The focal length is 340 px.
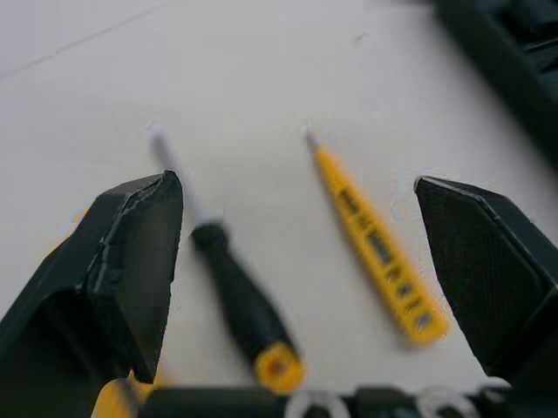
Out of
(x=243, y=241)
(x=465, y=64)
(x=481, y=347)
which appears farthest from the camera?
(x=465, y=64)

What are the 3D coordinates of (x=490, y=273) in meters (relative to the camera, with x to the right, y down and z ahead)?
(0.041, 0.013, 0.066)

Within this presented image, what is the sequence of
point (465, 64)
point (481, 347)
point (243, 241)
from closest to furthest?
1. point (481, 347)
2. point (243, 241)
3. point (465, 64)

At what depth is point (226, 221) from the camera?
0.18 m

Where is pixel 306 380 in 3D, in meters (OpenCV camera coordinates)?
(0.011, 0.072, 0.142)

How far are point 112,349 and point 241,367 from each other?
0.319 feet

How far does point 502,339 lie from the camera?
0.06 meters

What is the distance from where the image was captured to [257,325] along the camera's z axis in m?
0.15

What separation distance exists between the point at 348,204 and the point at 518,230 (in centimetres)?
11.7

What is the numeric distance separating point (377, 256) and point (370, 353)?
1.73 inches

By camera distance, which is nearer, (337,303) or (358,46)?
(337,303)

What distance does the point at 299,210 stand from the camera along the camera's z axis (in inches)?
7.12

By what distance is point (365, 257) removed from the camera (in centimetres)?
16.4

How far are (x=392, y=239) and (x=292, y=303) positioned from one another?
0.189 feet

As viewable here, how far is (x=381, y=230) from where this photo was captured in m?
0.17

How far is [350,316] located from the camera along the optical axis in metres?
0.15

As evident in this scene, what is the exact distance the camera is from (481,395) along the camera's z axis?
0.172ft

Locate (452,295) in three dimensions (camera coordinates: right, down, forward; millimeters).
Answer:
(41, 21, 82)

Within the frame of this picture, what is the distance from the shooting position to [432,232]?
0.09 metres

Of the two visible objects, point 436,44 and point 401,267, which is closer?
point 401,267

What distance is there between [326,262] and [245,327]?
48mm

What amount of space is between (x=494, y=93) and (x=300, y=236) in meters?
0.15

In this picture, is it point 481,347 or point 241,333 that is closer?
point 481,347
